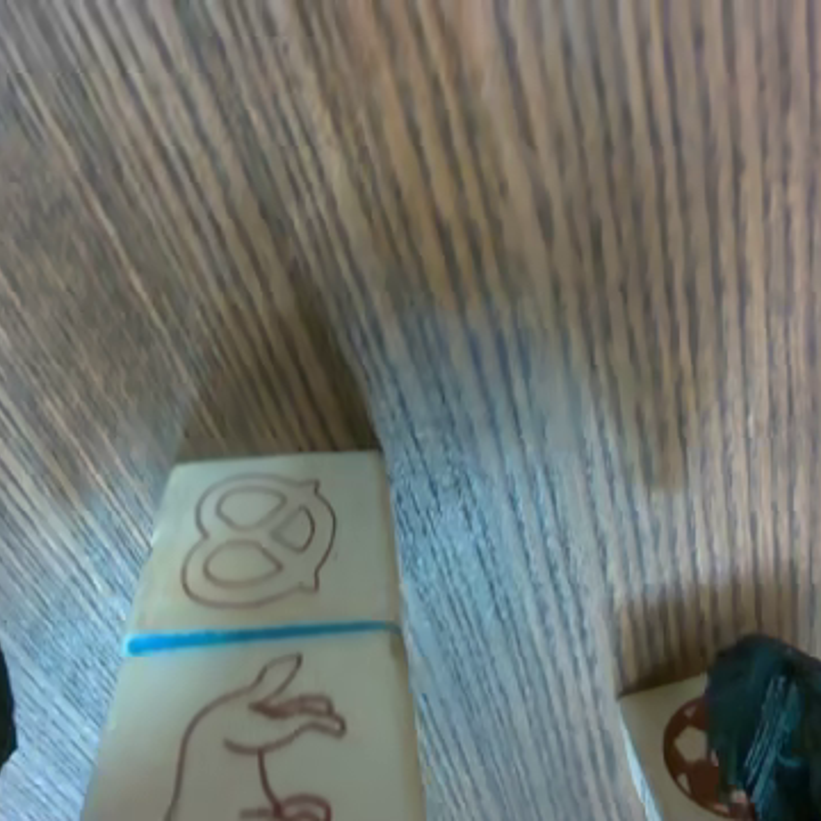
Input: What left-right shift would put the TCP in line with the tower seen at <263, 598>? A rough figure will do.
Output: 1 centimeter to the left.
